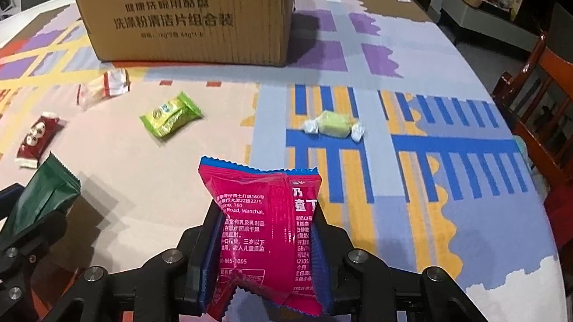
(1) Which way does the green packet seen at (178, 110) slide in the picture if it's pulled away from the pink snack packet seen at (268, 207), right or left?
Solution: Left.
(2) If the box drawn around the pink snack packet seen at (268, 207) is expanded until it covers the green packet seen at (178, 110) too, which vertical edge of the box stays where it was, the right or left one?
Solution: Right.
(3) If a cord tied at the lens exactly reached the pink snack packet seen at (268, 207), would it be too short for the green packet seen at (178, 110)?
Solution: Yes.
